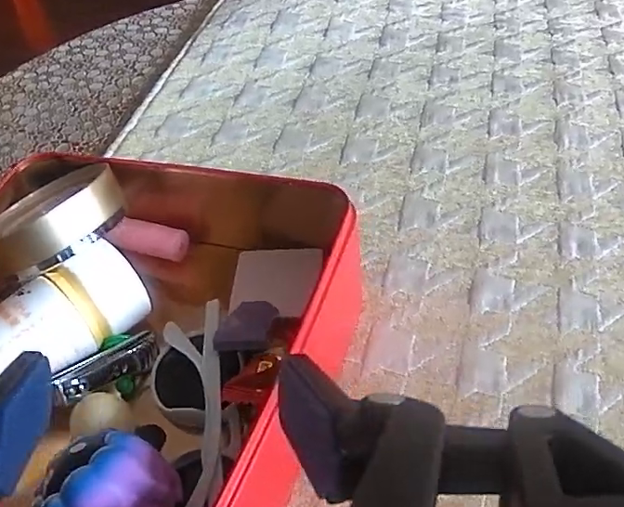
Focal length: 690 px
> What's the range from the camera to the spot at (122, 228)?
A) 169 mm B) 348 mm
B
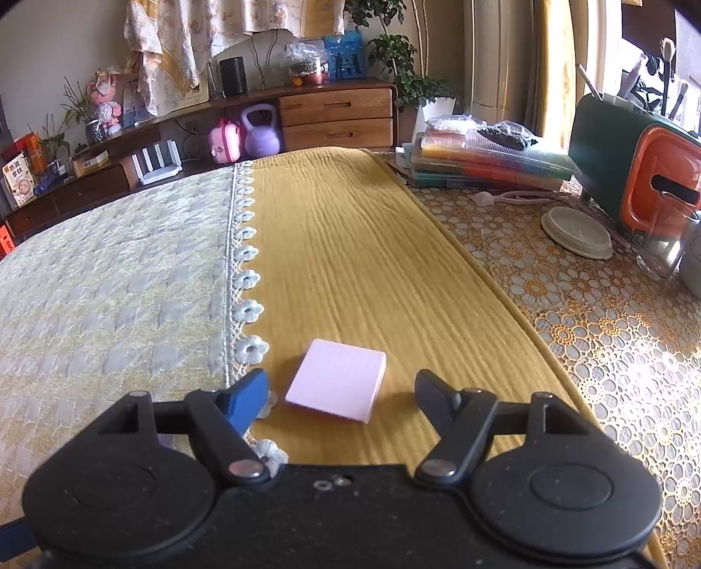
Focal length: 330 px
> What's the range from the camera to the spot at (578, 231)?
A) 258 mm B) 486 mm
A
